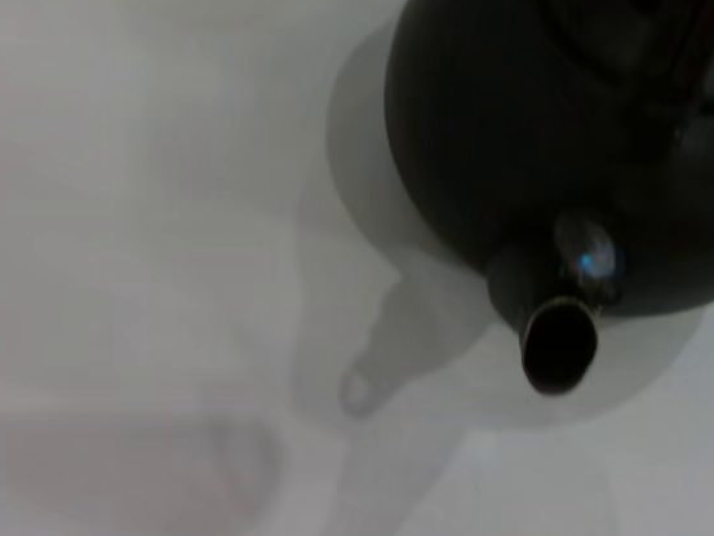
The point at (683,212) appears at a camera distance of 20.0 cm.
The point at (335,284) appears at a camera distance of 25.9 cm.
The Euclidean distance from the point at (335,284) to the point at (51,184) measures 10.2 cm.
